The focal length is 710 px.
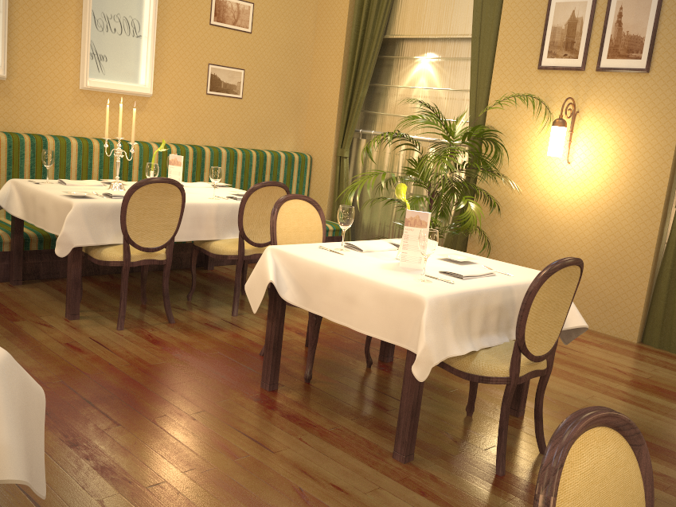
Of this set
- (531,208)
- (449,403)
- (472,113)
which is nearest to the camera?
(449,403)

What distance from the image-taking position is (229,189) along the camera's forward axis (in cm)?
580

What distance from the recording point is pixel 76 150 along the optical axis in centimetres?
593

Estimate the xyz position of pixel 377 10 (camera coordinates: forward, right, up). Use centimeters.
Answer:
(707, 39, 243)

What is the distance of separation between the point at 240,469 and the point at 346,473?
0.43 meters

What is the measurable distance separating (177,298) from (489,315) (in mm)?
2764

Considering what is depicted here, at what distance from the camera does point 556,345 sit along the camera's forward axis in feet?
10.4

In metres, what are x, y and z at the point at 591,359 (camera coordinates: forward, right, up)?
(4.83, 1.74, -0.73)

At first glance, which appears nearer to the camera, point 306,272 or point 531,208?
point 306,272

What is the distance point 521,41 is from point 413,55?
1.37 meters

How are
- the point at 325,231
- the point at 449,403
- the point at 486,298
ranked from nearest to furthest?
the point at 486,298 → the point at 449,403 → the point at 325,231

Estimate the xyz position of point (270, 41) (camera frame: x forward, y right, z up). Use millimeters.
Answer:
(7312, -699, 2188)

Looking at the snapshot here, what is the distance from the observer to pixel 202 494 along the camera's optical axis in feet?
8.51

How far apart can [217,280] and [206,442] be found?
2957 mm

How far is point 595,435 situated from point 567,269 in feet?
5.89

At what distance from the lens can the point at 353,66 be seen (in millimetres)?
7350

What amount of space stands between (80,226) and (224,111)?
10.3 feet

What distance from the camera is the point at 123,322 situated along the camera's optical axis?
435 centimetres

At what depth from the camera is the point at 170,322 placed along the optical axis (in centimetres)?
458

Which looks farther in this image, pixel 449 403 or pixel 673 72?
pixel 673 72

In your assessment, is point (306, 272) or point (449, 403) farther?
point (449, 403)

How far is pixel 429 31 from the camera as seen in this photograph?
22.2 ft

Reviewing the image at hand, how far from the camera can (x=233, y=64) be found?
23.2 ft
